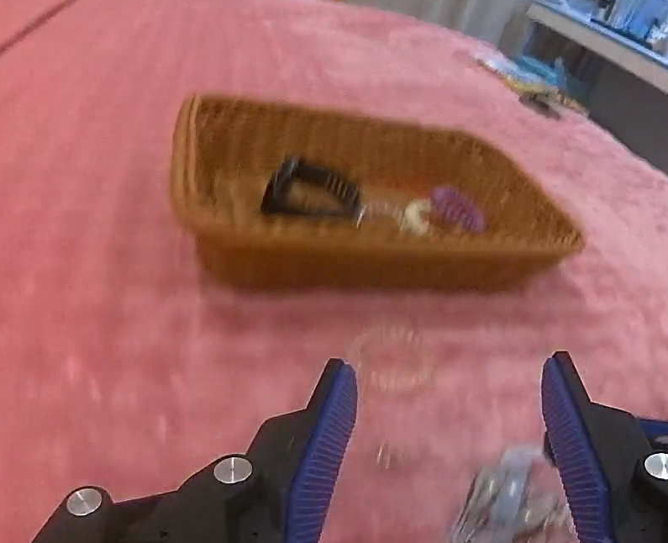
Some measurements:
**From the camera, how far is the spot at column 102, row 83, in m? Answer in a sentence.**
The z-distance from the camera to the spot at column 102, row 83 is 0.517 m.

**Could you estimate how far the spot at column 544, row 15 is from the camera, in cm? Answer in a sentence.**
In camera coordinates, the spot at column 544, row 15 has a depth of 189.3 cm.

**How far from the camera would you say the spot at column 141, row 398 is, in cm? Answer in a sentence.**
The spot at column 141, row 398 lies at roughly 23.5 cm from the camera.

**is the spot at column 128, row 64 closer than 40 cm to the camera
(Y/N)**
N

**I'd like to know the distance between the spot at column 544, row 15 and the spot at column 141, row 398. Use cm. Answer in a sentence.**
The estimated distance from the spot at column 141, row 398 to the spot at column 544, row 15 is 224.2 cm.

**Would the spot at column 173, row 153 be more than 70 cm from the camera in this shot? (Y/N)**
N

